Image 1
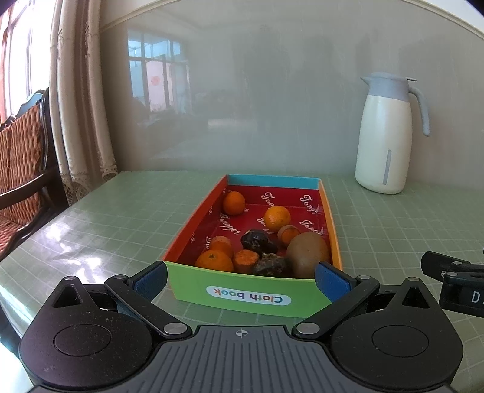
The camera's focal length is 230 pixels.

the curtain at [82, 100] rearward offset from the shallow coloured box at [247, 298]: 32.3cm
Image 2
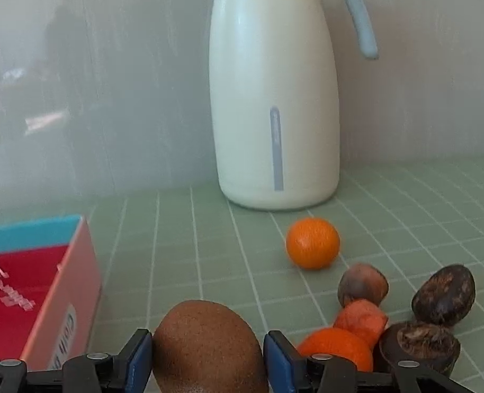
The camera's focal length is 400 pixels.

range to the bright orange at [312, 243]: 27.0cm
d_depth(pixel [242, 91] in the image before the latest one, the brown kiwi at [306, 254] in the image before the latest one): 29.1cm
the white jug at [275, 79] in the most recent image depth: 33.6cm
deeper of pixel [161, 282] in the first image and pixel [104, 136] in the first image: pixel [104, 136] in the first image
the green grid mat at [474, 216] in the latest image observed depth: 33.9cm
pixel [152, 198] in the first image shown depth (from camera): 45.4cm
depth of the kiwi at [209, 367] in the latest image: 11.9cm
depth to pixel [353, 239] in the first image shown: 30.2cm
